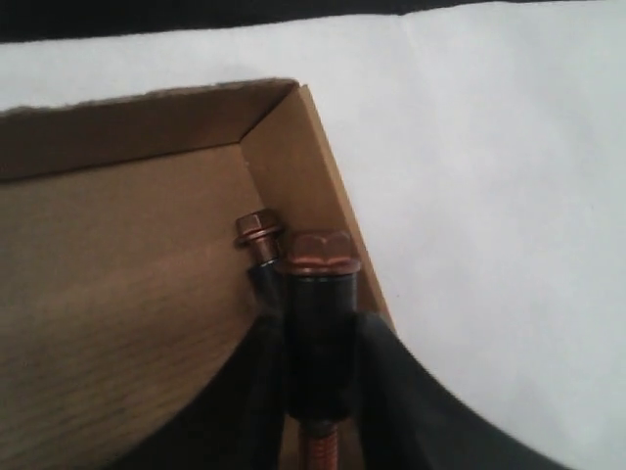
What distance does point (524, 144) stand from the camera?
0.280 m

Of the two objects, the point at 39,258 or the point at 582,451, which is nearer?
the point at 39,258

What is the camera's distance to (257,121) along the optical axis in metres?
0.180

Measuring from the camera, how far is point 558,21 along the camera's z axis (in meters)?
0.321

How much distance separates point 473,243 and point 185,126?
0.517 feet

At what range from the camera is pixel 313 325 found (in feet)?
0.341

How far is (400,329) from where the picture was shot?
0.216 m

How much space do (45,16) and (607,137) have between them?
316mm

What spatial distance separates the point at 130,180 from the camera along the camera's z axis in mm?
173

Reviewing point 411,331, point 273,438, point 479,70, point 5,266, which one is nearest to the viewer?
point 273,438

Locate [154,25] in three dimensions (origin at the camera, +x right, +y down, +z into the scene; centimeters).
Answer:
(-6.2, -7.4, 19.0)

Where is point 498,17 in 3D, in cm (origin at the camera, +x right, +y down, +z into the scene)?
(11.2, -12.0, 29.7)

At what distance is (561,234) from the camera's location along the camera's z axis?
0.275 meters

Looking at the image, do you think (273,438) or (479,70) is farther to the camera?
(479,70)

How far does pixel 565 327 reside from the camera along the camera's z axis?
0.856 ft

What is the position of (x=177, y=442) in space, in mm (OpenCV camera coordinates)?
(-19, 31, 67)

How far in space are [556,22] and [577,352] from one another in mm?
208

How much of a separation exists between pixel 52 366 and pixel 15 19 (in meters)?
0.116

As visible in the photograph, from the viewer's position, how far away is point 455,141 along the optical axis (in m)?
0.259

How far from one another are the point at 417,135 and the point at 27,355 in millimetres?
190

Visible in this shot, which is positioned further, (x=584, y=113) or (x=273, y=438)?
(x=584, y=113)

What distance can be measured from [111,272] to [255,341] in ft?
0.282

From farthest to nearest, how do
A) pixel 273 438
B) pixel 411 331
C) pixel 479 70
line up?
1. pixel 479 70
2. pixel 411 331
3. pixel 273 438
